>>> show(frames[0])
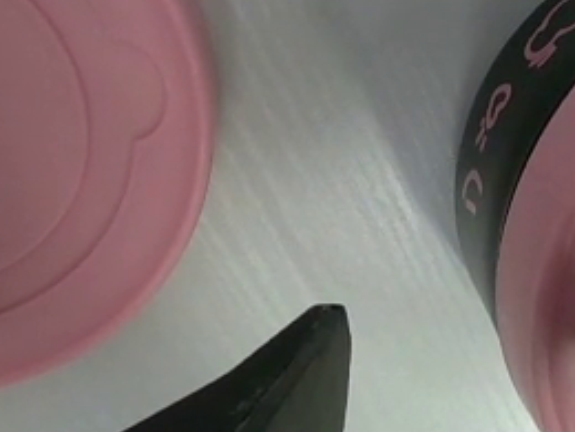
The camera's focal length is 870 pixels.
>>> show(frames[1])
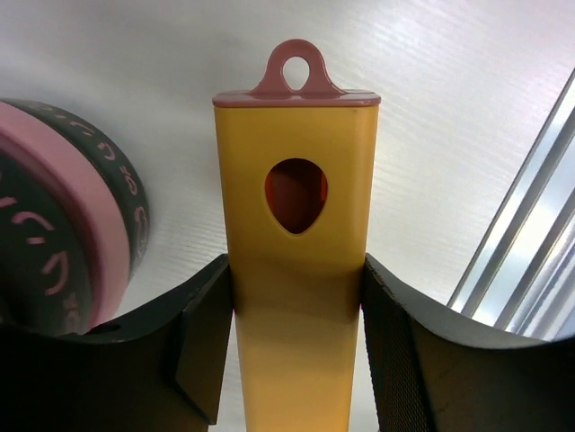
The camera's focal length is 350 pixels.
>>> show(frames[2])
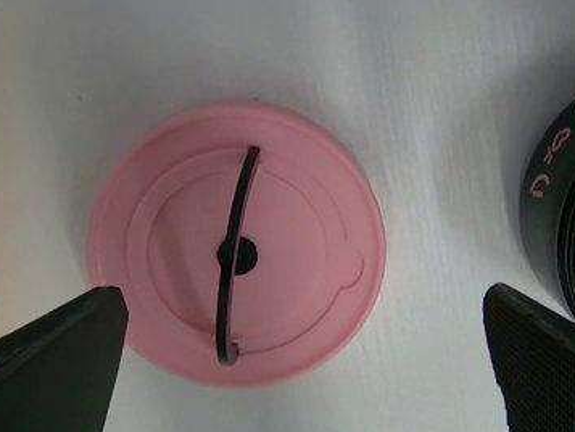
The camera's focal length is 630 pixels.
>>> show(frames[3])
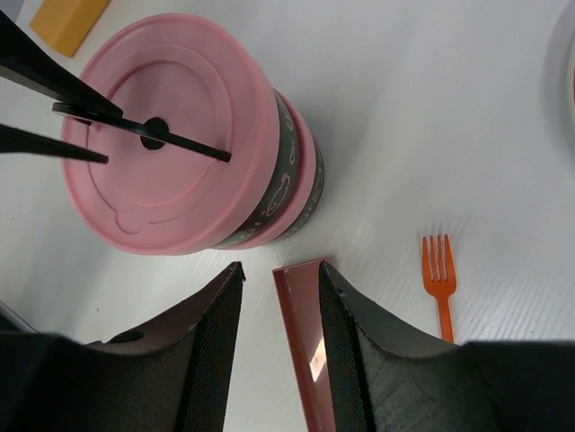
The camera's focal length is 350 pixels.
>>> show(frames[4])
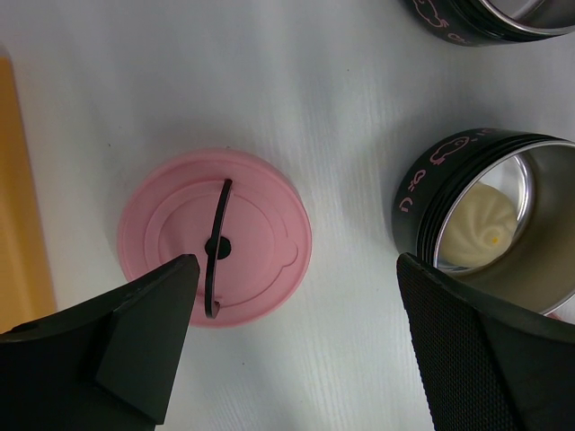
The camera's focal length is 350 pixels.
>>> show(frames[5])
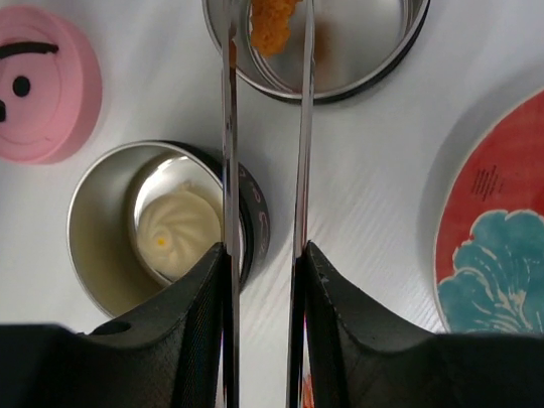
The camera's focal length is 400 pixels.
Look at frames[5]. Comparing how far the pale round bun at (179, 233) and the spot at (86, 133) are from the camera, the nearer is the pale round bun at (179, 233).
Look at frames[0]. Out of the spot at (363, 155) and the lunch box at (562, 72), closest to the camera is the lunch box at (562, 72).
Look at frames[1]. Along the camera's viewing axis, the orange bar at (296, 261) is 121 mm out.
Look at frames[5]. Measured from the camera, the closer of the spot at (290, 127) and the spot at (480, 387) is the spot at (480, 387).
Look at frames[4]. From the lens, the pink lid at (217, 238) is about 186 mm away.
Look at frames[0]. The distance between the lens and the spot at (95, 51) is 176 mm.
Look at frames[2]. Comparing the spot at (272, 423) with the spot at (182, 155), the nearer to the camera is the spot at (182, 155).
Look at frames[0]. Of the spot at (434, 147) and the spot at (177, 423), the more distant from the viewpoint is the spot at (434, 147).
